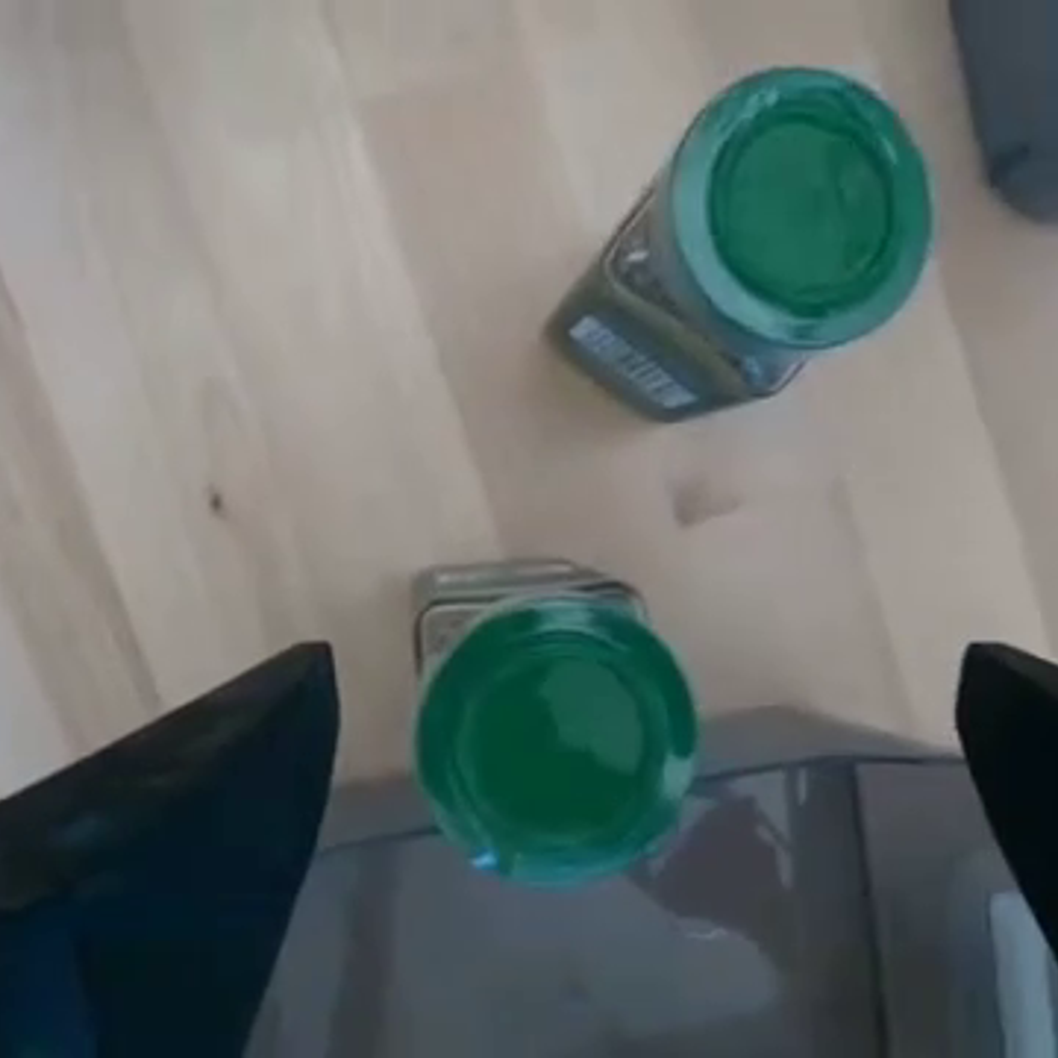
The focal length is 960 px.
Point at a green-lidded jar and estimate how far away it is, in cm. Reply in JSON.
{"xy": [762, 254], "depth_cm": 14.8}
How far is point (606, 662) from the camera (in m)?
0.136
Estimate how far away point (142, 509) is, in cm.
23.6
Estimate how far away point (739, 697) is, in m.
0.263
